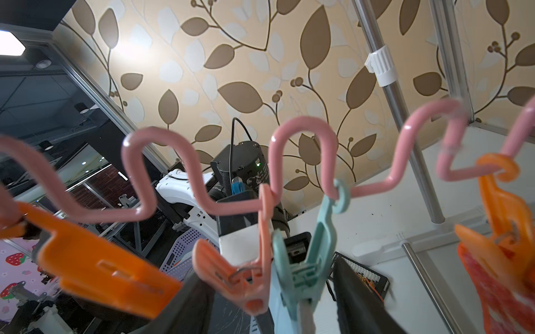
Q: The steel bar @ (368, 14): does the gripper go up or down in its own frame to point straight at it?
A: Up.
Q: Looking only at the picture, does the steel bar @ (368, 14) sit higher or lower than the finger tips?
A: Higher.
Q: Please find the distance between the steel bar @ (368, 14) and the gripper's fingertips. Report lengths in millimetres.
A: 320 millimetres.
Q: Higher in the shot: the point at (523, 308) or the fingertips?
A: The fingertips.
